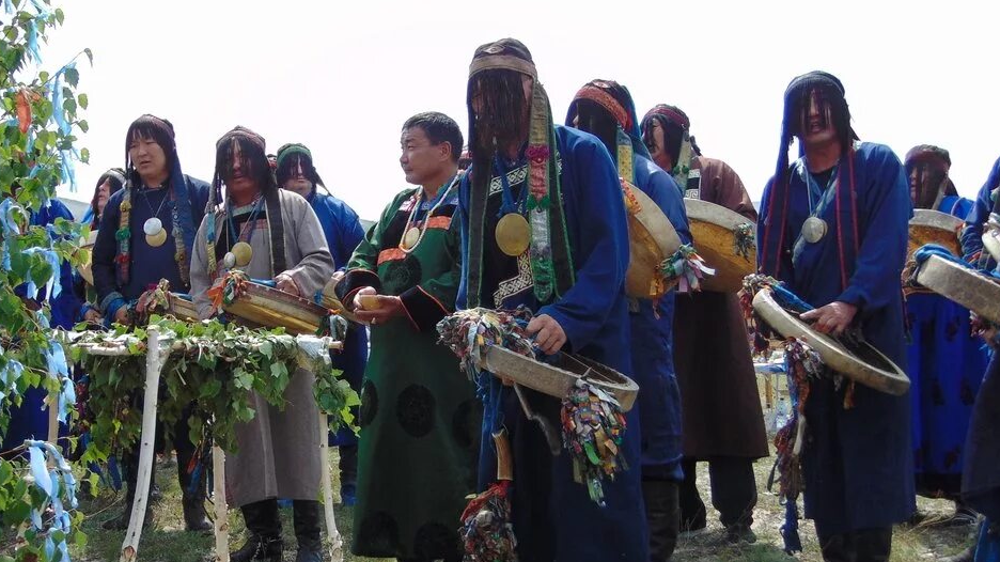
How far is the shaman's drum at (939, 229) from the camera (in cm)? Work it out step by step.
Edges: (909, 224), (964, 224)
Physical size ≈ 30.8 cm
Apparent size = 964 - 909 = 55 px
Focal length ≈ 1190 px
Distance = focal length × physical size / apparent size = 1190 × 30.8 / 55 = 666.4 cm
